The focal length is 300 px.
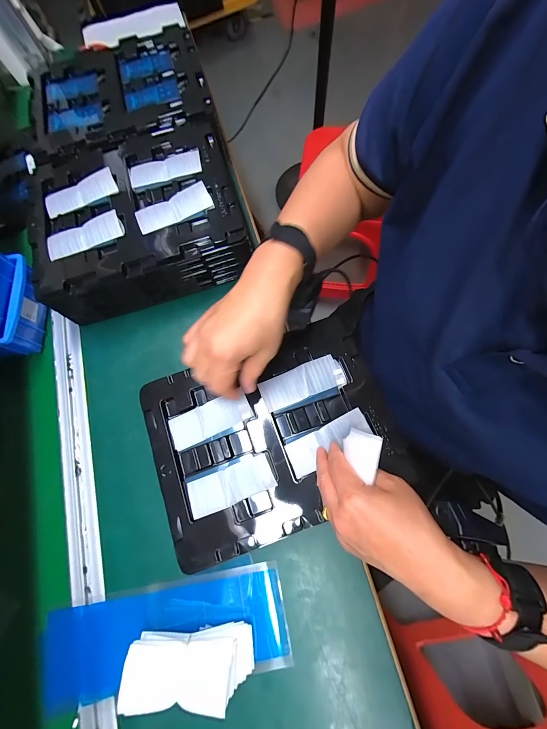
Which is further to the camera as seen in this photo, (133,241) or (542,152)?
(133,241)

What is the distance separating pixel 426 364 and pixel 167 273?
327mm

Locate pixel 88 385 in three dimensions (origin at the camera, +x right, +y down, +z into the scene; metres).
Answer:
(-0.262, 0.029, 0.418)

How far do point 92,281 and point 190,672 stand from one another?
1.411 feet

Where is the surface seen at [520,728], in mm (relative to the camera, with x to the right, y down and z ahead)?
(434, 640, 521)

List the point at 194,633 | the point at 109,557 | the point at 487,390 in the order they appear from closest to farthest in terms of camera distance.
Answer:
the point at 487,390
the point at 194,633
the point at 109,557

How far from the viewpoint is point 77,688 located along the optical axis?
1.032 feet

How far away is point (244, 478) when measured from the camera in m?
0.333

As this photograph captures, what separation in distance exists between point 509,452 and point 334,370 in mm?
183

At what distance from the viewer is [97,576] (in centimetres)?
34.7

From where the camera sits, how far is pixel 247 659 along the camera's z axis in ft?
0.990

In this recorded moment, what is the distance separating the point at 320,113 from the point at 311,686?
1.507 m

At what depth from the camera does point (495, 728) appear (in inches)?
20.74

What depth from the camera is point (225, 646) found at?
0.964 ft

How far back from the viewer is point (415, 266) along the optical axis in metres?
0.248

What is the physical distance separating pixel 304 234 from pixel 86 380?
0.354 meters

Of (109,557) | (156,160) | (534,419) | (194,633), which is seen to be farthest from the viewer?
(156,160)

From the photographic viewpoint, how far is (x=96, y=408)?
1.346 feet

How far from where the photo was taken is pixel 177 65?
462 millimetres

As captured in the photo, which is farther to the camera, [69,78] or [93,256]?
[69,78]

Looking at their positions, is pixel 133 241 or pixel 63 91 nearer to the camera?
pixel 133 241

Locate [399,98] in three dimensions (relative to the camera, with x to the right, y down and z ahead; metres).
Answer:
(0.095, -0.202, 0.224)

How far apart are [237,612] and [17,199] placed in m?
0.715
